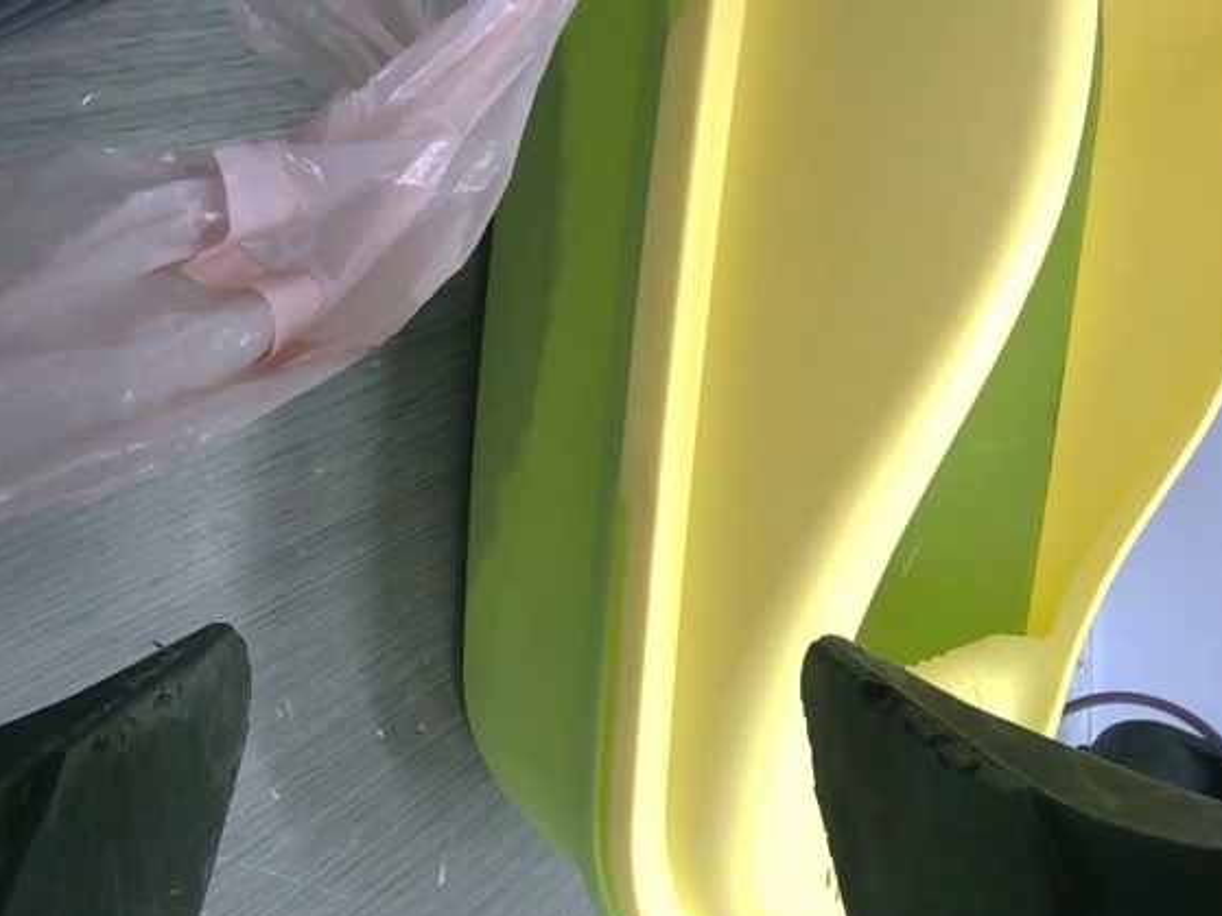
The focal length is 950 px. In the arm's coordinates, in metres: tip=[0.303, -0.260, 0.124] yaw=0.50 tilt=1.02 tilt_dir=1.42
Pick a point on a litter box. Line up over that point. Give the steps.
Litter box: pixel (875, 263)
Where the gripper would land: (204, 563)
Gap right in the picture ~ 0.077 m
Gap up in the picture ~ 0.065 m
Picture right, in the arm's axes = (cos(yaw), sin(yaw)) = (cos(0.50), sin(0.50)) = (0.878, 0.479)
Picture up, in the arm's axes = (-sin(yaw), cos(yaw)) = (-0.479, 0.878)
Move = gap right * picture right + gap up * picture up = 0.077 * (0.878, 0.479) + 0.065 * (-0.479, 0.878) = (0.036, 0.094) m
New position = tip + move = (0.303, -0.260) + (0.036, 0.094) = (0.339, -0.166) m
Distance to move = sqrt(0.036**2 + 0.094**2) = 0.101 m
Already lined up (within 0.02 m)? 0.101 >= 0.02, so no
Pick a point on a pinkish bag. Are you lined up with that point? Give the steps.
Pinkish bag: pixel (134, 294)
Where the gripper would land: (204, 563)
Gap right in the picture ~ -0.071 m
Gap up in the picture ~ 0.046 m
Picture right, in the arm's axes = (cos(yaw), sin(yaw)) = (cos(0.50), sin(0.50)) = (0.878, 0.479)
Picture up, in the arm's axes = (-sin(yaw), cos(yaw)) = (-0.479, 0.878)
Move = gap right * picture right + gap up * picture up = -0.071 * (0.878, 0.479) + 0.046 * (-0.479, 0.878) = (-0.084, 0.006) m
New position = tip + move = (0.303, -0.260) + (-0.084, 0.006) = (0.219, -0.254) m
Distance to move = sqrt((-0.084)**2 + 0.006**2) = 0.084 m
Lined up (within 0.02 m)? 0.084 >= 0.02, so no
